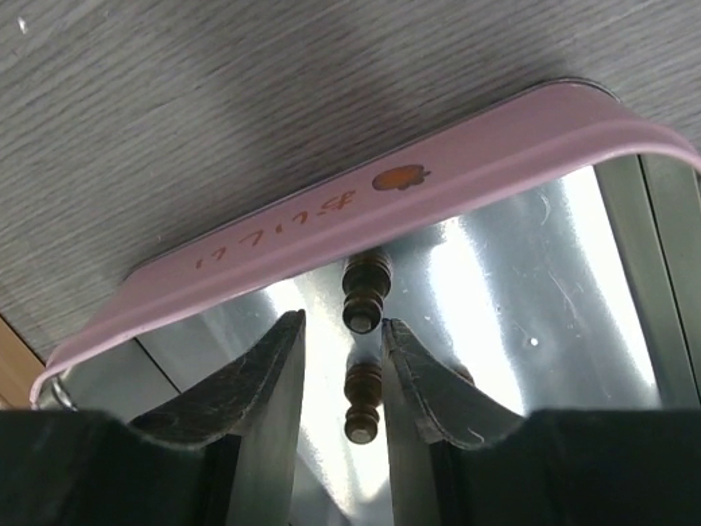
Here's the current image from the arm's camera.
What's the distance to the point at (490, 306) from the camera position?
17.7 centimeters
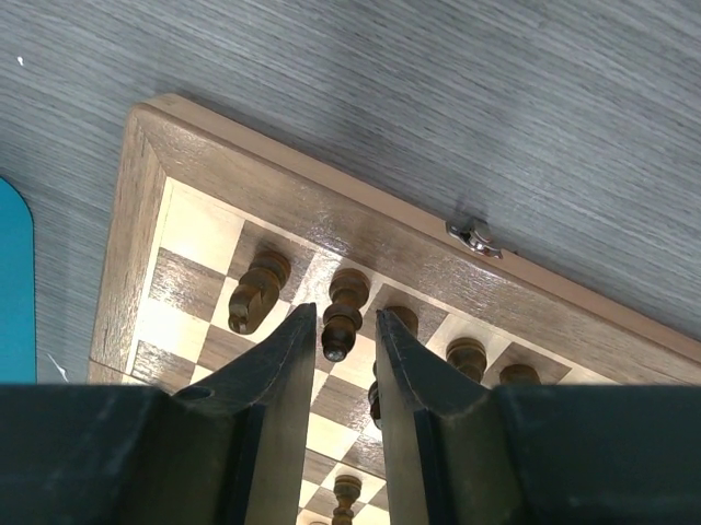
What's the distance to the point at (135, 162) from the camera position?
16.3 centimeters
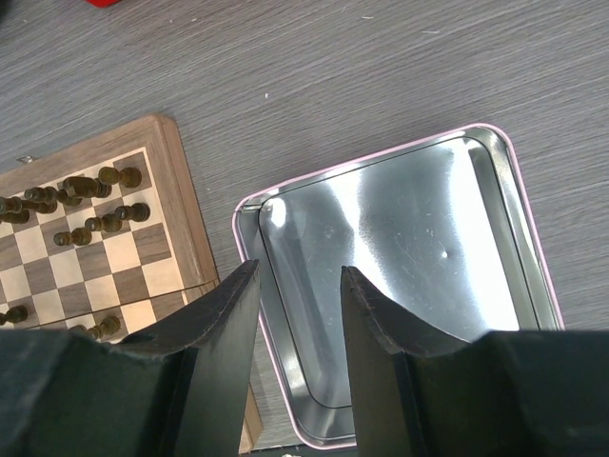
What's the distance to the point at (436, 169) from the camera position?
27.2 centimeters
